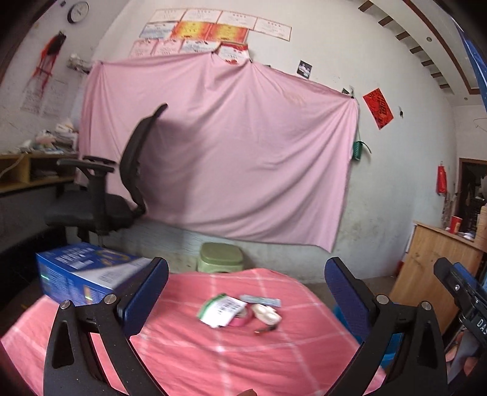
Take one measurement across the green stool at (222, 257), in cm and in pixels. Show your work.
Physical span ~ 23.6 cm
Edges: (198, 257), (243, 257)
Apparent span = 243 - 198 = 45 px
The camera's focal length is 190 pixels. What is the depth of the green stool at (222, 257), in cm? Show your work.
Distance from the camera = focal length * physical span / apparent span = 190 * 23.6 / 45 = 99.6 cm
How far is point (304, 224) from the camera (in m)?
1.202
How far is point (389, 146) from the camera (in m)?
1.250
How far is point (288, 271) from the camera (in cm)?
129.1
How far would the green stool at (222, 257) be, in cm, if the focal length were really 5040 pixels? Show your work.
Distance from the camera = focal length * physical span / apparent span = 5040 * 23.6 / 45 = 2643.2 cm
